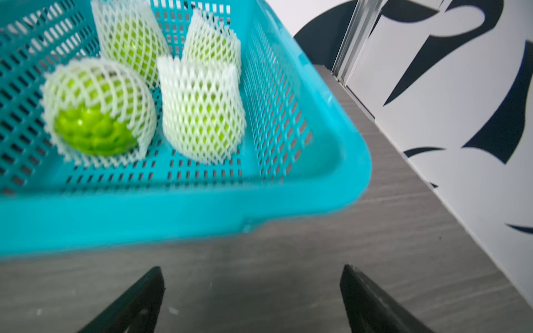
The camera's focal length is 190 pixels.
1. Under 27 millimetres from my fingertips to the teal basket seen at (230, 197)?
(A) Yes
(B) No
B
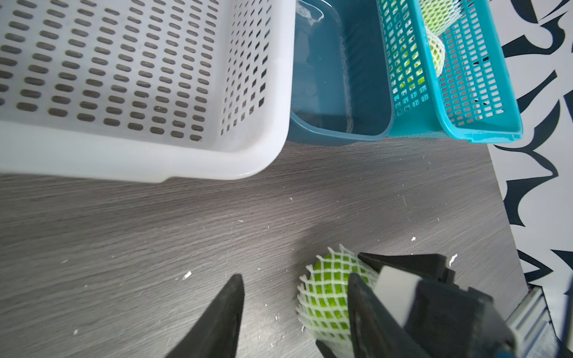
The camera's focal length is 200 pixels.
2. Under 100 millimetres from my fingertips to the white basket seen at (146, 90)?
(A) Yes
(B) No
B
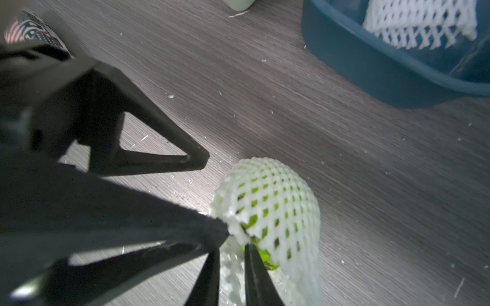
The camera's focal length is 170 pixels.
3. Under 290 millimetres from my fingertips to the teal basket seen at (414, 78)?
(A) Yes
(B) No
A
